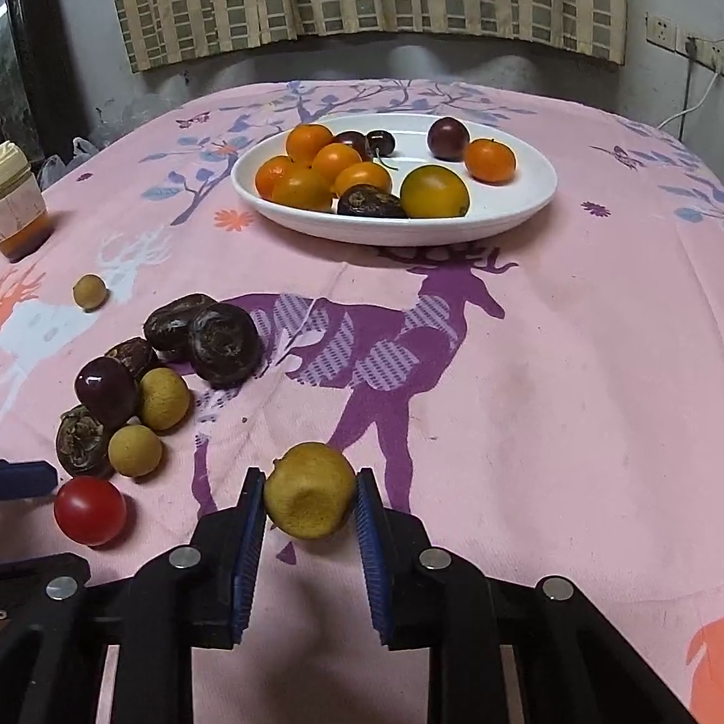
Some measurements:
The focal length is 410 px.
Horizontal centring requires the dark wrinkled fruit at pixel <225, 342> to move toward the right.
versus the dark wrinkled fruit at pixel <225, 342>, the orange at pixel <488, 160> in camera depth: farther
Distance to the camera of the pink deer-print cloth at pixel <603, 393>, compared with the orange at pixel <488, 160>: closer.
